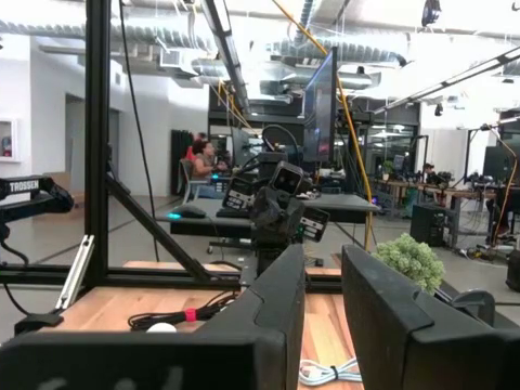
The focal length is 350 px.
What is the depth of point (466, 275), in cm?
350.9
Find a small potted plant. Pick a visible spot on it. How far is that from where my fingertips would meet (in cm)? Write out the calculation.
Where the fingertips would meet: pixel (327, 257), depth: about 10.9 cm
Small potted plant: pixel (407, 255), depth: about 66.8 cm
Ahead = object depth - fingertip depth = 66.8 - 10.9 = 55.9 cm
Right of the fingertips: about 20.8 cm
Down from the fingertips: about 9.2 cm
Distance = sqrt(ahead^2 + right^2 + down^2) = sqrt(55.9^2 + 20.8^2 + 9.2^2) = 60.3 cm
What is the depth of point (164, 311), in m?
0.637
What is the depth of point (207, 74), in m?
5.396
